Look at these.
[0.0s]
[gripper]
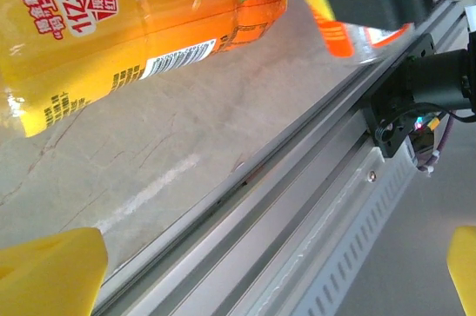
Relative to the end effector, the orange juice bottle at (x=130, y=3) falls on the left.
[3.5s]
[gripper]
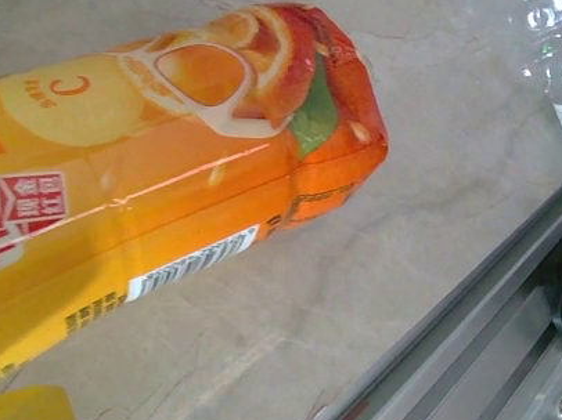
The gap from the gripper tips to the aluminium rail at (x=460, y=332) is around 6.4 in.
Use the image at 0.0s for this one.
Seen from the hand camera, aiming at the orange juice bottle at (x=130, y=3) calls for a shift up.
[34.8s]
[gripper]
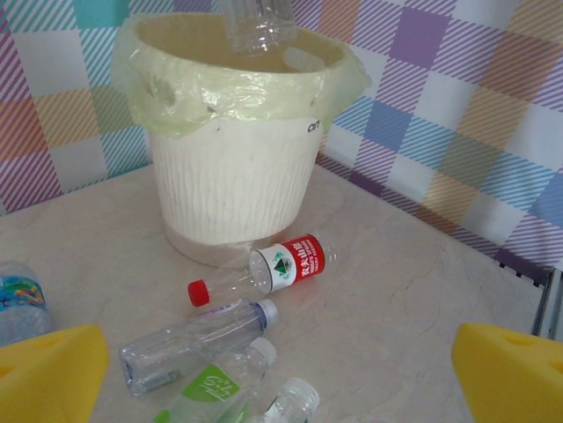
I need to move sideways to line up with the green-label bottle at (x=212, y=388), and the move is 2.4 in to the left.
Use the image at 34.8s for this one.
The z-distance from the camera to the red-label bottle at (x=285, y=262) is 18.6 in.
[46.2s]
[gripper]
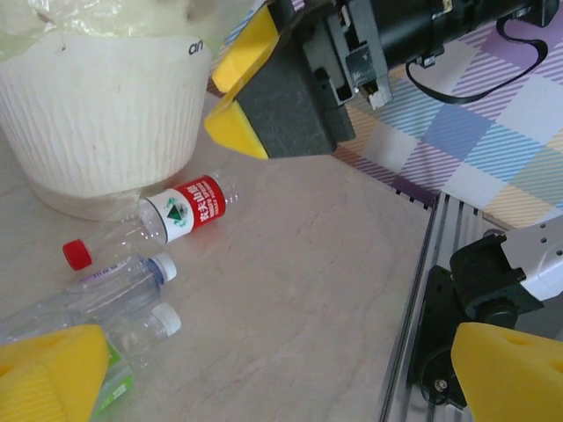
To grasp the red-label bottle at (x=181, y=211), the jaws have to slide left.
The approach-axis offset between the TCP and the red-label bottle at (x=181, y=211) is 12.2 in.
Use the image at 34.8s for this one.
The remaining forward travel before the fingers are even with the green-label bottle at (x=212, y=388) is 6.1 in.
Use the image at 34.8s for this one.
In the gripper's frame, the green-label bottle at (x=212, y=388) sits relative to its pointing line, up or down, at 8.8 in down.
